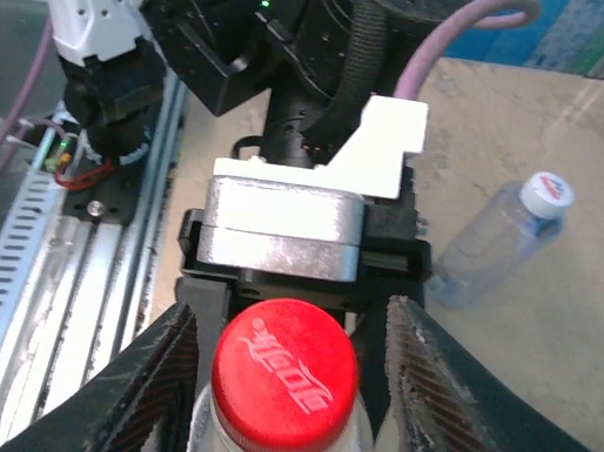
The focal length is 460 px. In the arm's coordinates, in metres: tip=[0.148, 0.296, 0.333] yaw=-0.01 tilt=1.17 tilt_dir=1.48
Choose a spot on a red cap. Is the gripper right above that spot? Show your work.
Red cap: pixel (286, 370)
Where the gripper would land: (292, 324)
Offset right in the picture ≈ -0.003 m
Offset up in the picture ≈ -0.013 m
Picture right, in the arm's axes = (cos(yaw), sin(yaw)) = (cos(-0.01), sin(-0.01)) = (1.000, -0.010)
Picture up, in the arm's axes = (-sin(yaw), cos(yaw)) = (0.010, 1.000)
Move = offset right * picture right + offset up * picture up = -0.003 * (1.000, -0.010) + (-0.013) * (0.010, 1.000) = (-0.003, -0.013) m
New position = tip + move = (0.148, 0.296) + (-0.003, -0.013) = (0.145, 0.283) m
Length of the move = sqrt((-0.003)^2 + (-0.013)^2) = 0.013 m
Lined up (within 0.02 m)? 0.013 < 0.02, so yes
